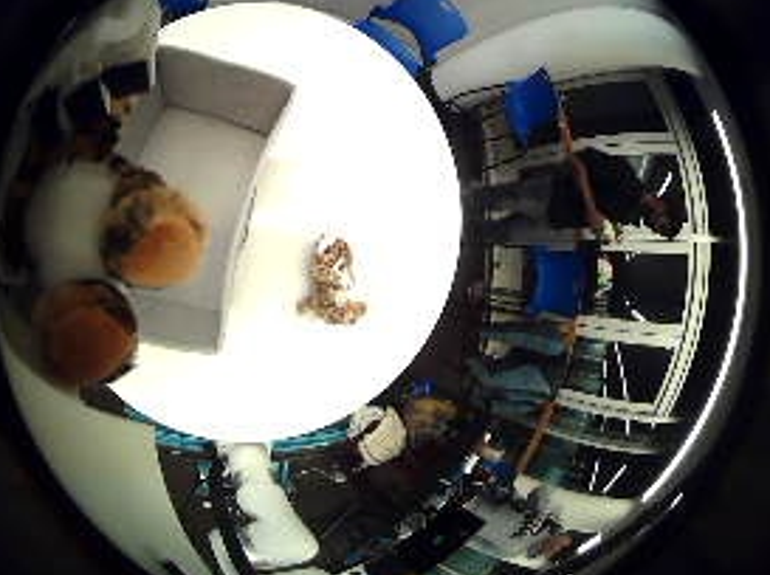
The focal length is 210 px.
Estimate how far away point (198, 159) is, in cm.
25.1
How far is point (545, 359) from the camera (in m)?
1.13
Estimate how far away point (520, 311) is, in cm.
141.0
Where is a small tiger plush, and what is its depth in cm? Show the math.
Location: (328, 303)
Edges: (332, 238), (332, 322)
Size in pixels = 322 - 238 = 84 px
Actual size ≈ 14.4 cm
Distance = focal length * actual size / size in pixels = 210 * 14.4 / 84 = 36.0 cm
